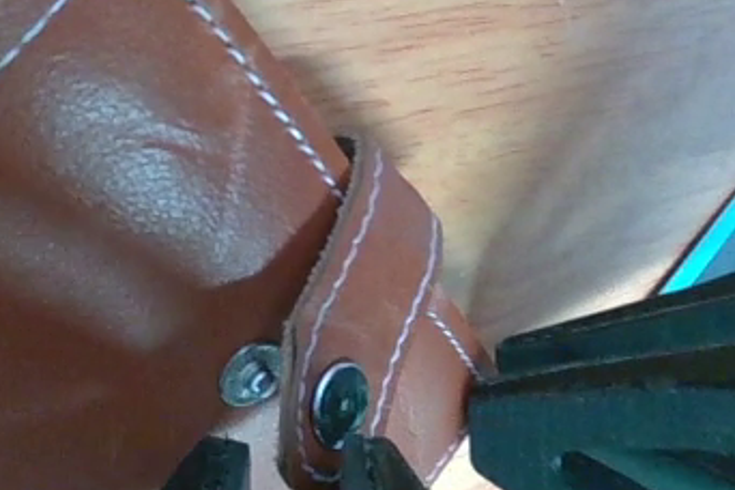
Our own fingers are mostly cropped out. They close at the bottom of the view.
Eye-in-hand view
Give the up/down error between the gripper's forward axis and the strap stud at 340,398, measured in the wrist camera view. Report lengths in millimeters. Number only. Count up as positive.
9
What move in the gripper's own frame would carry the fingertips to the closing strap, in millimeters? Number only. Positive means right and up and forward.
9, 18, 10
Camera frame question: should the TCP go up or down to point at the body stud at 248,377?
up
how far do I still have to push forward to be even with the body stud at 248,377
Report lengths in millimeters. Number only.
6
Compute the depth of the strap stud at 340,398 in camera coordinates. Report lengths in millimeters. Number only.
94
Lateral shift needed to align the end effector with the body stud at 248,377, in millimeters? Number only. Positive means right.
-5
